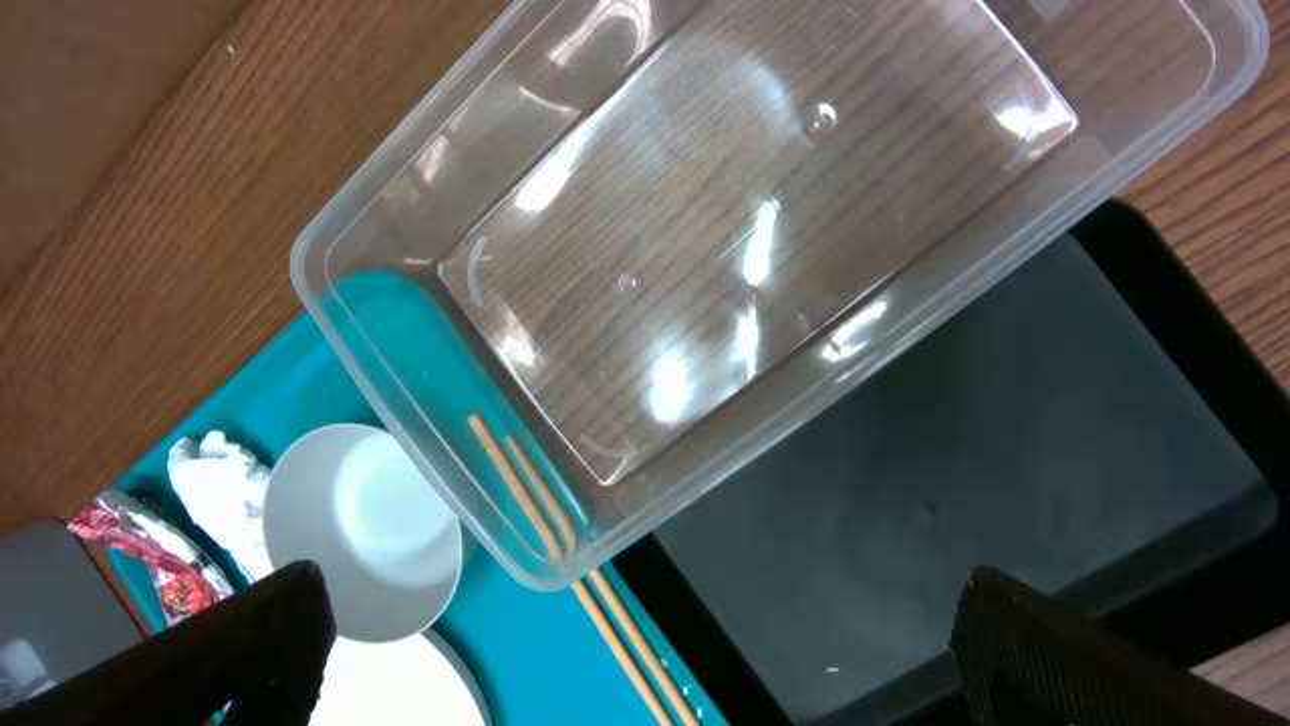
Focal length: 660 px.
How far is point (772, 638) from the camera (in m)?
0.34
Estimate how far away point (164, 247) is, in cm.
41.3
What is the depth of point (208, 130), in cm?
39.5
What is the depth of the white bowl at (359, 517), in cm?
35.7
